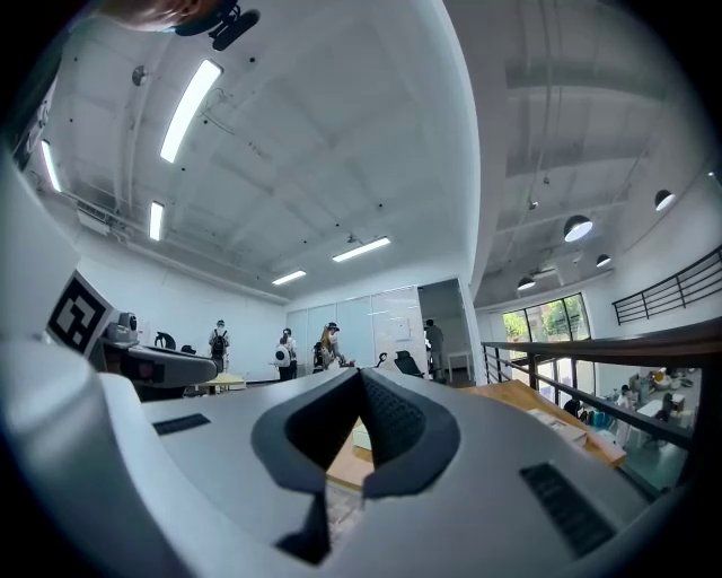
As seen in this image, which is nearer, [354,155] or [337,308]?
[354,155]

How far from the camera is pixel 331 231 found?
3.823 meters

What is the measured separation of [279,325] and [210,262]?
9.422ft

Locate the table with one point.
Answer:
[530,401]

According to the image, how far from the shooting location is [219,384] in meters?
1.311

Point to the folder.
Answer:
[359, 435]

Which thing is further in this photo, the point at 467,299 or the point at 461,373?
the point at 461,373

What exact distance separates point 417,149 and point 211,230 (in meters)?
4.792

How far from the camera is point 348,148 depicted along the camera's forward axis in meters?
2.111

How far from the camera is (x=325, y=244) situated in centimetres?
407.7

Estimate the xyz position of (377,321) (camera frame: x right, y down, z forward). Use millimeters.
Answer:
(363, 834, 3796)

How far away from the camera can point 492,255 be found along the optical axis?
411.5 centimetres

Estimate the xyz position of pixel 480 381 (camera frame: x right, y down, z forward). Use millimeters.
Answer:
(2088, 1699, 2392)

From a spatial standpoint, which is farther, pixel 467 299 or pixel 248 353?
pixel 248 353

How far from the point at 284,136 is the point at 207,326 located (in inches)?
181.87

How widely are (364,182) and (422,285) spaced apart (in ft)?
7.631

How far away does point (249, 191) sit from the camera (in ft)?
8.463

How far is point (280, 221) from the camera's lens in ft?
11.140

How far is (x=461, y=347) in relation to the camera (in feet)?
16.308
